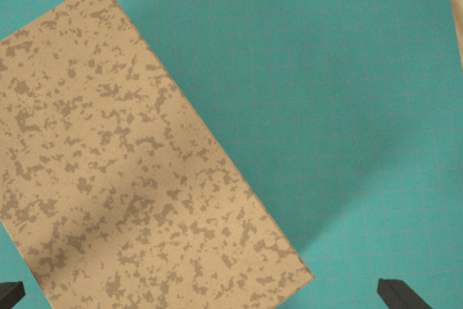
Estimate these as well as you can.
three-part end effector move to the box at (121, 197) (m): 0.02 left / 0.03 up / 0.00 forward
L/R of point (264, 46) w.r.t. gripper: right
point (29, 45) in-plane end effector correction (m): 0.05 left / 0.07 up
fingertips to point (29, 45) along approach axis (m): 0.02
